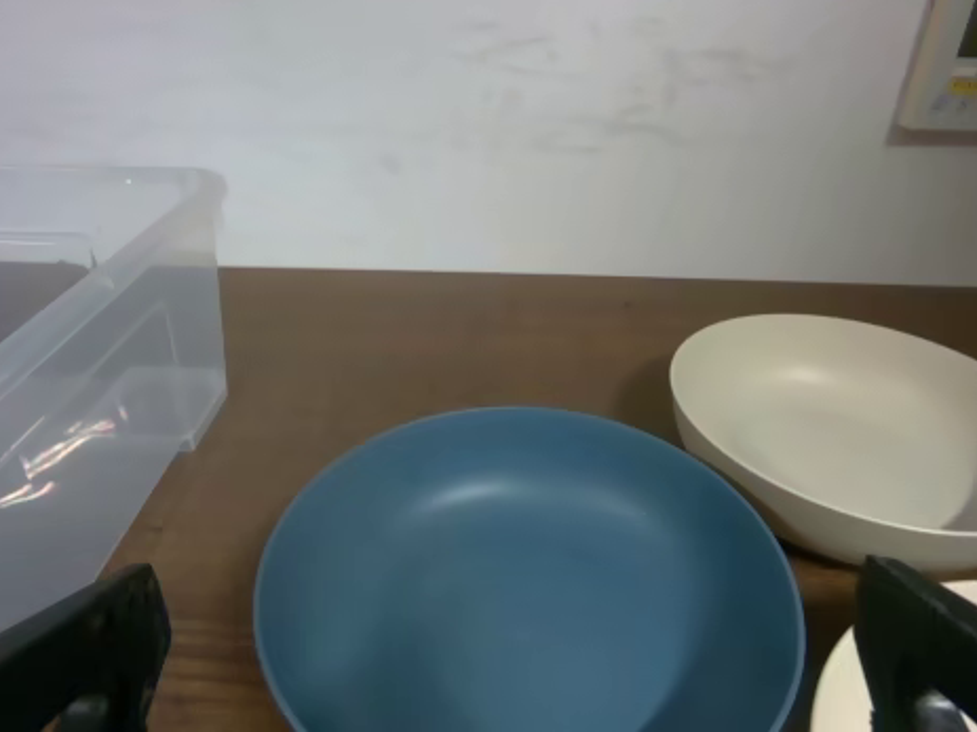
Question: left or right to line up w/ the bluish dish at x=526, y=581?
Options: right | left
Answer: right

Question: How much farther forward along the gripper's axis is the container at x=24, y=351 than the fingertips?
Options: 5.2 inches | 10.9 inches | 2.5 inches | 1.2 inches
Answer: 5.2 inches

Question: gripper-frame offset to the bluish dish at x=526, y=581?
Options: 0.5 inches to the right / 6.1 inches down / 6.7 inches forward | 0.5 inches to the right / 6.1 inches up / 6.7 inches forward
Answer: 0.5 inches to the right / 6.1 inches down / 6.7 inches forward

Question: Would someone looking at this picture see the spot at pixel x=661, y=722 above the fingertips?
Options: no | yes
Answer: no

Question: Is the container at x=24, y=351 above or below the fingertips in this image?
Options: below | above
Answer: above

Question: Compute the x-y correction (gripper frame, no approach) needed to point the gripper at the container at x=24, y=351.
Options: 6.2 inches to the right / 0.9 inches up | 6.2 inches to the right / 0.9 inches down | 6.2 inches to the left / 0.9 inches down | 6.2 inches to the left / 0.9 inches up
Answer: 6.2 inches to the left / 0.9 inches down

